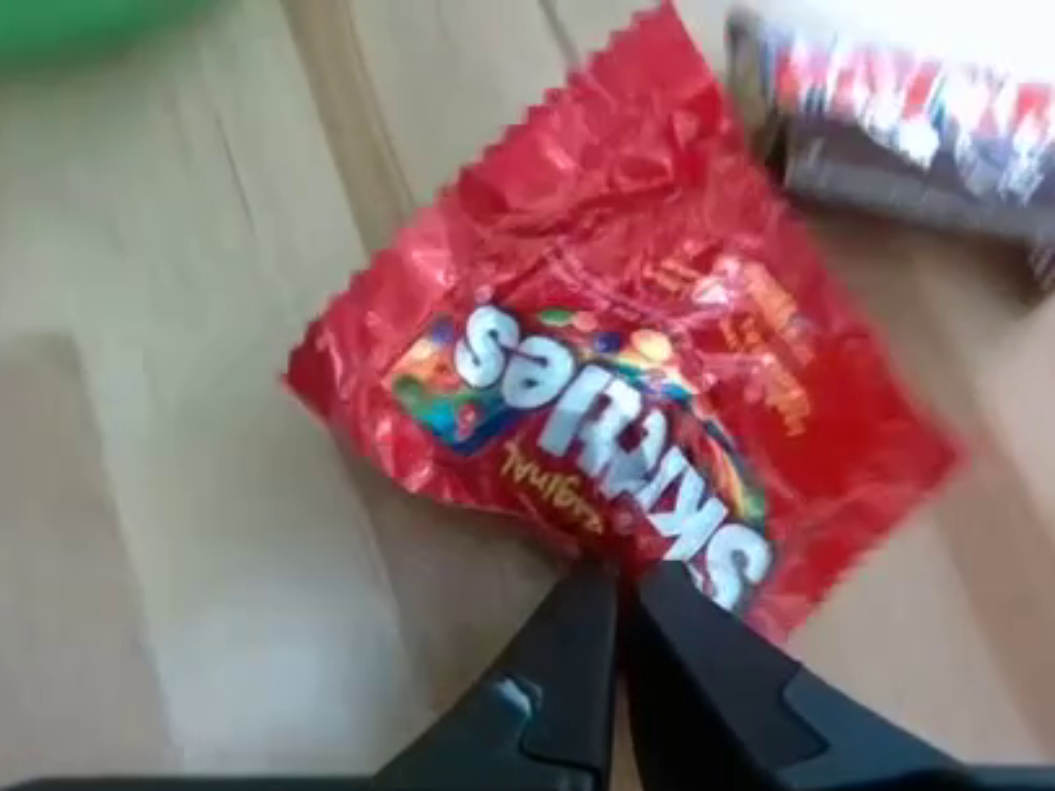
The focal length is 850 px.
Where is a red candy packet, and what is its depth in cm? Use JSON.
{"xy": [594, 361], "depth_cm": 11.0}
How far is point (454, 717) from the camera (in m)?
0.067
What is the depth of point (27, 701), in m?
0.108
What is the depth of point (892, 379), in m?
0.121
